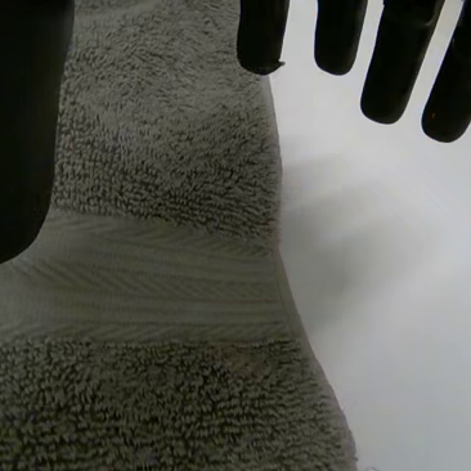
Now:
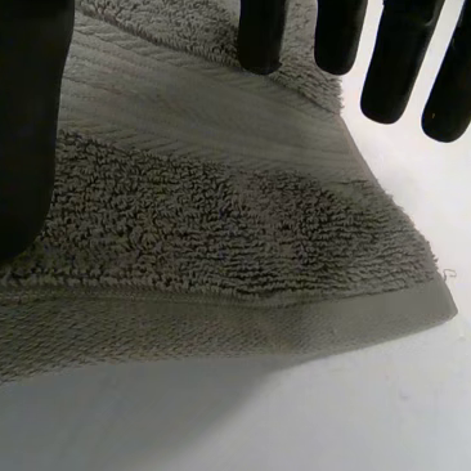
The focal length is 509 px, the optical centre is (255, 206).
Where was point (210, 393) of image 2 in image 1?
out of view
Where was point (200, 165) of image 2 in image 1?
[46, 345]
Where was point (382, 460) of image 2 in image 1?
out of view
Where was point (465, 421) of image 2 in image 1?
out of view
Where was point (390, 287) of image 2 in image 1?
out of view
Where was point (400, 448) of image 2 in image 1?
out of view
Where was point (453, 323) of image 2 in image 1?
out of view
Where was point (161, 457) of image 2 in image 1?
out of view
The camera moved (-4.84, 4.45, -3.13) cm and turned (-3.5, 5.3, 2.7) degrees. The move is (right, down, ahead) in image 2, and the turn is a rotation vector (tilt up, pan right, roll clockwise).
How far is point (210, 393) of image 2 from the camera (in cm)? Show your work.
Same point in image 1: out of view, so can't triangulate
Estimated depth ≈ 12.7 cm
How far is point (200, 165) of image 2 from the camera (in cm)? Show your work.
Same point in image 1: (46, 345)
Lens distortion: small
Corrected for the turn = (46, 345) rotated by (3.5, -5.3, -2.7) degrees = (-1, 328)
Shift in x = -1 - 200 = -201 px
Pixels from centre = -1 - 255 = -256 px
Depth = (focal length × move right - pixels from centre × move ahead) / shift = (509 × (-4.84) - (-256) × (-3.13)) / (-201) = (-2463.56 - 801.28) / (-201) = -3264.84 / (-201) = 16.2 cm
